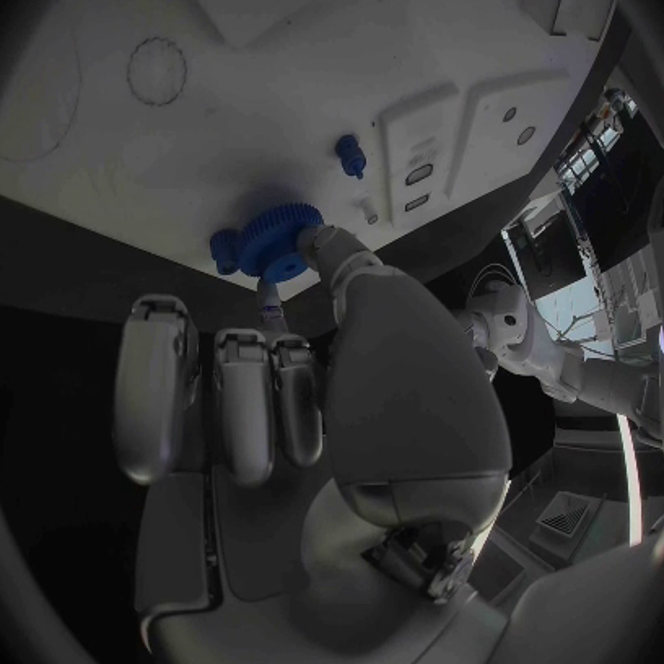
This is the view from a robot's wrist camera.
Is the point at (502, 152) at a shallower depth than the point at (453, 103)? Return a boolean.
false
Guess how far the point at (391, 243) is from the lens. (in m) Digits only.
0.268
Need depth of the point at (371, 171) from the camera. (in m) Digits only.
0.137
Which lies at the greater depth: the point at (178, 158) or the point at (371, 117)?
point at (371, 117)
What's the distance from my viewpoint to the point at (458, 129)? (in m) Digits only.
0.115
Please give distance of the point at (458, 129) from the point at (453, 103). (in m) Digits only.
0.031
